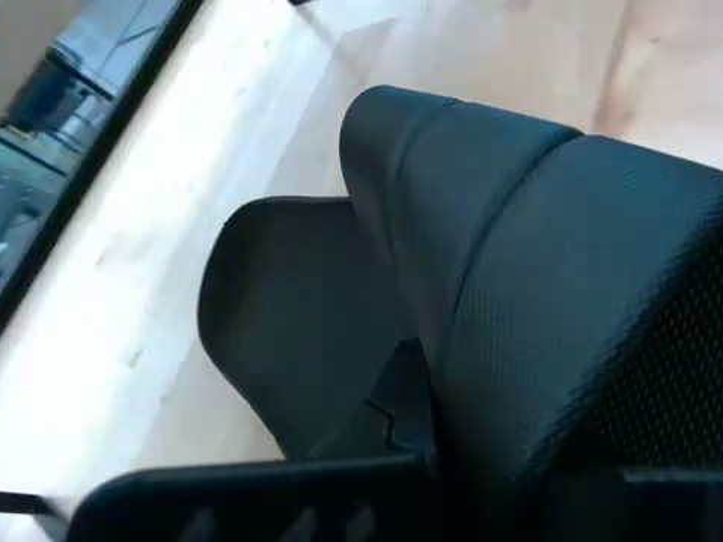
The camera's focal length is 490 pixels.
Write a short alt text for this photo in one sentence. A tilted close-up of a dark, padded-looking object against a pale, brightly lit surface.
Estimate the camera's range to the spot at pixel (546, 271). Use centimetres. 7.3
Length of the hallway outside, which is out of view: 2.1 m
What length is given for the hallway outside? 2.1 m
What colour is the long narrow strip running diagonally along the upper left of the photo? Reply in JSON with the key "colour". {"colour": "black"}
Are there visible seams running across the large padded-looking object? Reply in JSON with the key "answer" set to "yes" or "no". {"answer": "yes"}
